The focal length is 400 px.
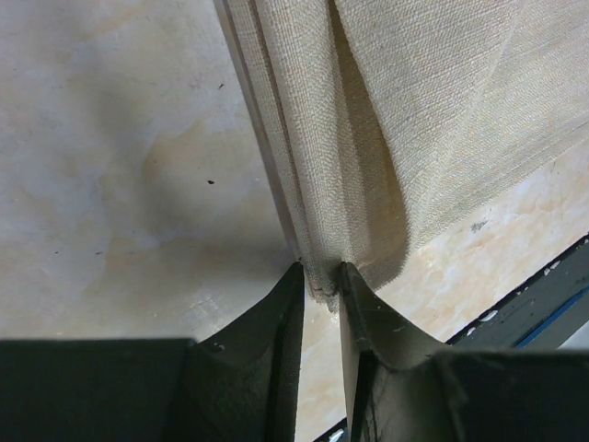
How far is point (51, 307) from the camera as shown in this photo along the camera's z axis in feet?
0.372

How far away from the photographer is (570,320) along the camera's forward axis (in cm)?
32.4

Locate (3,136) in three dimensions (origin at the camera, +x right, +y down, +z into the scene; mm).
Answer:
(-64, -19, 91)

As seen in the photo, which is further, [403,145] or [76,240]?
[403,145]

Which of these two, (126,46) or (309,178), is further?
(309,178)

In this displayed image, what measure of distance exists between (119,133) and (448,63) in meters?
0.111

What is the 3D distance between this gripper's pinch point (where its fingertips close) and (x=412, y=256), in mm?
58

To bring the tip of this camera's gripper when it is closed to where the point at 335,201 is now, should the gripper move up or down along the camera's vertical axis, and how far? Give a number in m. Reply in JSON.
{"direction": "up", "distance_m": 0.027}

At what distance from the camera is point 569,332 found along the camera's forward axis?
1.096 feet

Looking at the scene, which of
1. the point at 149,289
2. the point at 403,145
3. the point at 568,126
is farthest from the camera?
the point at 568,126

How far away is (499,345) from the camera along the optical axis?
279mm

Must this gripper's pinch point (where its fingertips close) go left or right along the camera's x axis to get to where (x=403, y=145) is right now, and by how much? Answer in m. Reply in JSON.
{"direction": "right", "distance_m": 0.031}

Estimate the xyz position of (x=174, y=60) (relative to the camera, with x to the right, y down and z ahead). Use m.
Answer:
(-0.030, -0.040, 0.101)

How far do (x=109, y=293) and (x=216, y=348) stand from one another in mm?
61

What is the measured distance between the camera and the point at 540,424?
0.028 meters

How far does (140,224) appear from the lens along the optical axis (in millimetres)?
115

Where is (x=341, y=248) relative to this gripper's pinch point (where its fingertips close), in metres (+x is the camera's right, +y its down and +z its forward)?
(0.009, -0.009, 0.008)

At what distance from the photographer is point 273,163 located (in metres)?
0.127

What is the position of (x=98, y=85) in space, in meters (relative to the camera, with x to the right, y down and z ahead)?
(-0.046, -0.032, 0.095)

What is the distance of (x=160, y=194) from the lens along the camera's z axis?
0.114 meters

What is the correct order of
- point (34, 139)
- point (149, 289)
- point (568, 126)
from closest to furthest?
point (34, 139)
point (149, 289)
point (568, 126)

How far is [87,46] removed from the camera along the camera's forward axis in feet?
0.300

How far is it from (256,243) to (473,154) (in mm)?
106

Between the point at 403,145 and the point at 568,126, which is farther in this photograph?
the point at 568,126

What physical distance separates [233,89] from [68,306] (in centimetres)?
7.6

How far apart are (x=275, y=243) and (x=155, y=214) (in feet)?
0.141

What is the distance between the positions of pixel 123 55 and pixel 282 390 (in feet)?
0.269
